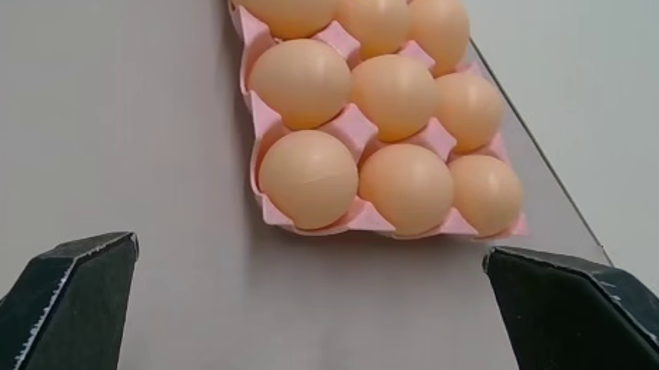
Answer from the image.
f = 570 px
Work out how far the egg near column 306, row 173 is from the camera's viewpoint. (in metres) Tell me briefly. Its depth is about 0.208 m.
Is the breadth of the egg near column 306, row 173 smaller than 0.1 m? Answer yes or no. Yes
